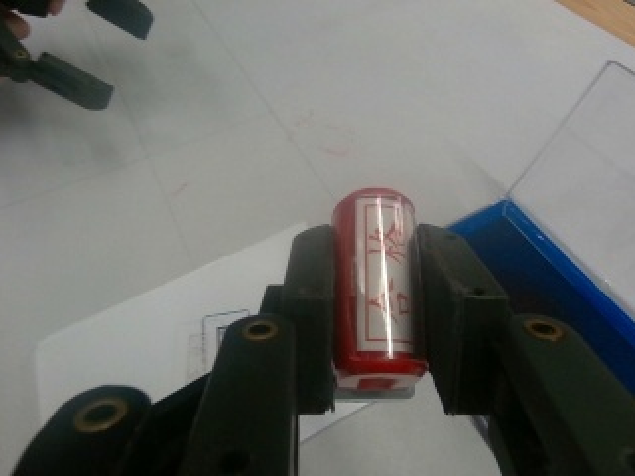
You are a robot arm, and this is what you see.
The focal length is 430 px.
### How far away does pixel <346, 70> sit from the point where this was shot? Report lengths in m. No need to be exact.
About 0.34 m.

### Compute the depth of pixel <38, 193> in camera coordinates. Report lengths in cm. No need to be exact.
About 28 cm.

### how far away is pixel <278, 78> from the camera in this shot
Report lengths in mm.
About 340 mm.

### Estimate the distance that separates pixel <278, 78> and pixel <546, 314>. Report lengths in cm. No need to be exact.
About 26 cm.

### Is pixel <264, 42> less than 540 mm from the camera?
Yes.

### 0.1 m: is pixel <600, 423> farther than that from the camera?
No.

